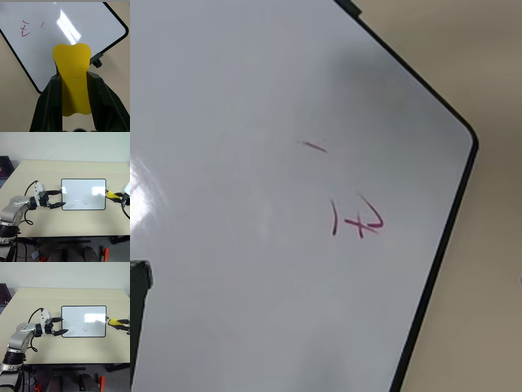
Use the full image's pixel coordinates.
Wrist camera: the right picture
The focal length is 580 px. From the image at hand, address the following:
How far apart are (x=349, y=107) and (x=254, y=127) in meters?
0.07

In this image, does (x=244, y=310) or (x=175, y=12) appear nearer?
(x=244, y=310)

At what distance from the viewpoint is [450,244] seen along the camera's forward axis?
11.78 inches

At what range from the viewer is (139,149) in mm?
206

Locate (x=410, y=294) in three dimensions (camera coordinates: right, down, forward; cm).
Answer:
(3.8, 4.4, 25.5)

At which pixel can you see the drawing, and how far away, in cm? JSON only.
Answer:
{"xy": [355, 223], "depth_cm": 25.6}

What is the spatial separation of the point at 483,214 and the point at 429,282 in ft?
0.23

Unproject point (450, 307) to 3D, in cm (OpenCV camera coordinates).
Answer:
(5.8, 5.2, 26.6)

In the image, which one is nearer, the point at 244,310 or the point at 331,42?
the point at 244,310

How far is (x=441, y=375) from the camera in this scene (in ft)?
0.78

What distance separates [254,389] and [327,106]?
0.486 feet

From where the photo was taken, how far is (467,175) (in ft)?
1.09

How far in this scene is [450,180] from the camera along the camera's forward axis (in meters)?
0.32

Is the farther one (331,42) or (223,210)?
(331,42)

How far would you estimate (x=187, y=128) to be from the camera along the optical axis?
224 millimetres

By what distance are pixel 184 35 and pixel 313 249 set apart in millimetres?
109

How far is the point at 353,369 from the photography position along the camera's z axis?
0.21 m

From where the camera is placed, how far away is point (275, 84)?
269 mm
